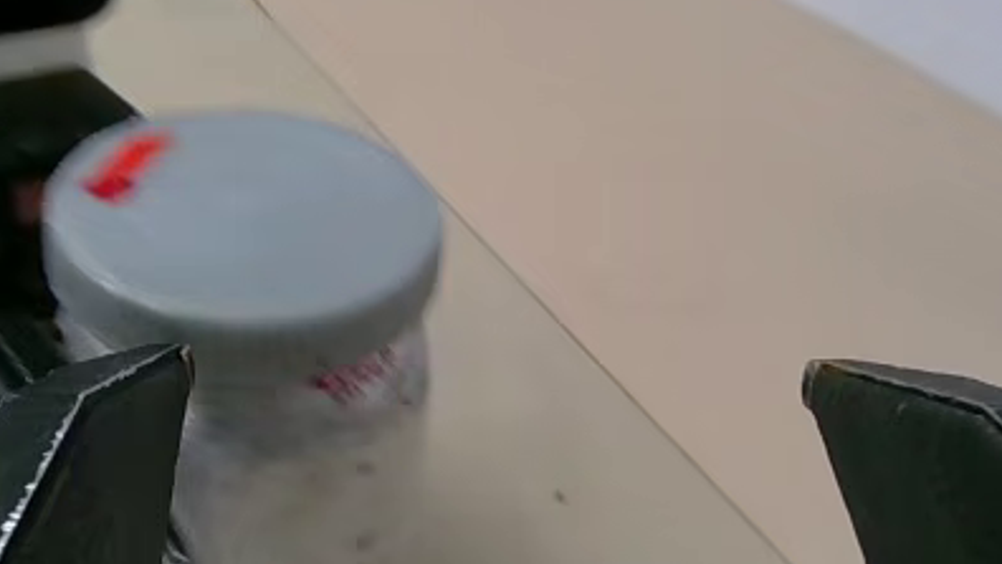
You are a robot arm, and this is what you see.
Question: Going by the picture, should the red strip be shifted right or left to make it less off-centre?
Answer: Right.

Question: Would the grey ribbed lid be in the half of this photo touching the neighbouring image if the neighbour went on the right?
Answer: No.

